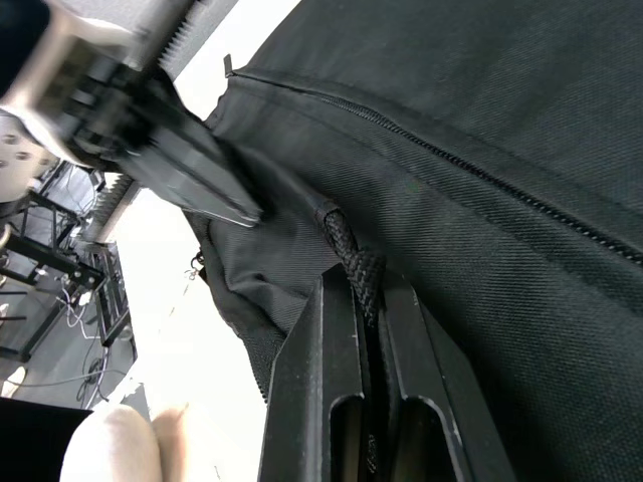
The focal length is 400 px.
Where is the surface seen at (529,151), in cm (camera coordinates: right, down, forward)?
(5.1, -2.1, 9.5)

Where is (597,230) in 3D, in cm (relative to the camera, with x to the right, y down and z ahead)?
(5.4, -0.2, 7.6)

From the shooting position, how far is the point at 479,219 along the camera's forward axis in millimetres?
94

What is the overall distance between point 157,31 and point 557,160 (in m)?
0.140

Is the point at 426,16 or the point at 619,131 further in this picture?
the point at 426,16

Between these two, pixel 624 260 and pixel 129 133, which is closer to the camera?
pixel 624 260

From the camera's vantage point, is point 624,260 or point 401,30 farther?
point 401,30

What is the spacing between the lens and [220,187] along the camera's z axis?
0.419 feet

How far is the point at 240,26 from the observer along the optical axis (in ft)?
1.522

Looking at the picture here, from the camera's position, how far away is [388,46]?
157 millimetres

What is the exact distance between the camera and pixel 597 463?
0.068 meters

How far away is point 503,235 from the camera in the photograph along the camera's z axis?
0.089 meters

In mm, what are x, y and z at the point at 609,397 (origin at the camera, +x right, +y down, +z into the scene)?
(51, 28, 69)

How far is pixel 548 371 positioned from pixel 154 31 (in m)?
0.163

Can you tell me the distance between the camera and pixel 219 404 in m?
0.177

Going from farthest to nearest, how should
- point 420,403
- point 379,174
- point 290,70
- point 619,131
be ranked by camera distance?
point 290,70 → point 379,174 → point 619,131 → point 420,403

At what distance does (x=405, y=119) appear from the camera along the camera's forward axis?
125 millimetres

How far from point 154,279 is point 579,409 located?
26.6 centimetres

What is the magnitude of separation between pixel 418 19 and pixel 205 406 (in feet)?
0.623

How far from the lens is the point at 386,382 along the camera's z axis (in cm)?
6.4

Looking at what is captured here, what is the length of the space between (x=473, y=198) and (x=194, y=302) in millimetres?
182

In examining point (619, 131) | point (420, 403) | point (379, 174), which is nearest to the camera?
point (420, 403)

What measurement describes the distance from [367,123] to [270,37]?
6.72 inches
